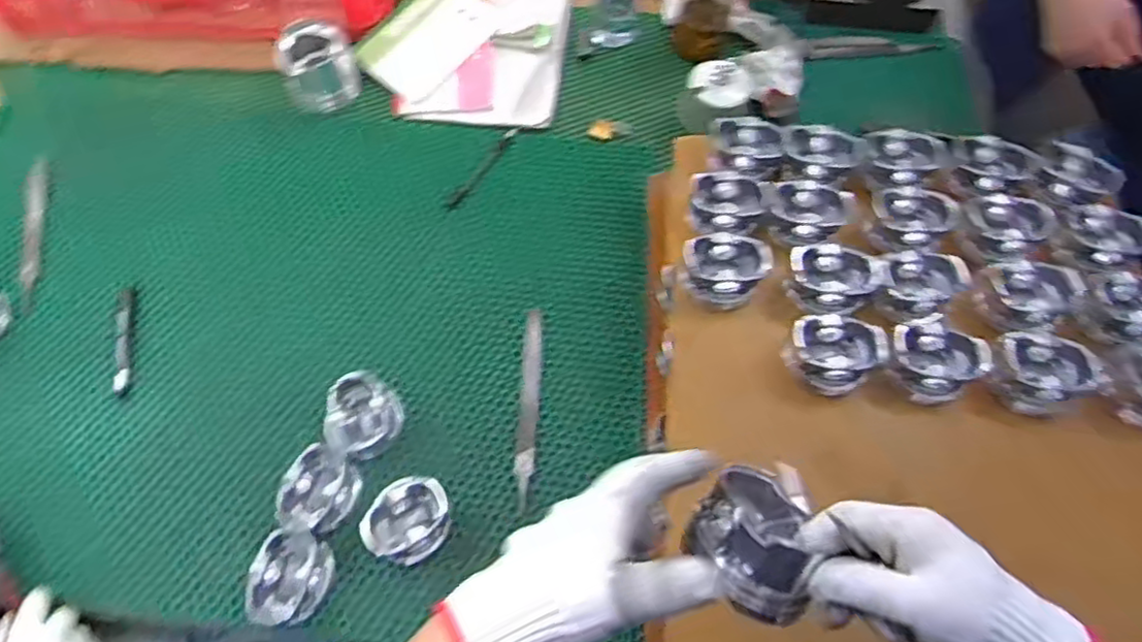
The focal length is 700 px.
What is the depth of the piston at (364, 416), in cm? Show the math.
Edges: (364, 370), (364, 461)
True size parallel to the image plane ≈ 10.1 cm
Apparent size = 461 - 370 = 91 px
Distance = focal length × true size / apparent size = 700 × 10.1 / 91 = 77.7 cm
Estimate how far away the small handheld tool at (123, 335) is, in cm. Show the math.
Edges: (128, 286), (121, 398)
True size parallel to the image plane ≈ 13.5 cm
Apparent size = √((128 - 121)² + (398 - 286)²) = 112 px
Distance = focal length × true size / apparent size = 700 × 13.5 / 112 = 84.4 cm
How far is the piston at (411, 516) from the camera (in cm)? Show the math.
Edges: (359, 522), (452, 522)
True size parallel to the image plane ≈ 9.6 cm
Apparent size = 452 - 359 = 93 px
Distance = focal length × true size / apparent size = 700 × 9.6 / 93 = 72.3 cm
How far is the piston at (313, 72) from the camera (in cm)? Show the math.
Edges: (316, 20), (316, 113)
True size parallel to the image plane ≈ 13.4 cm
Apparent size = 113 - 20 = 93 px
Distance = focal length × true size / apparent size = 700 × 13.4 / 93 = 100.9 cm
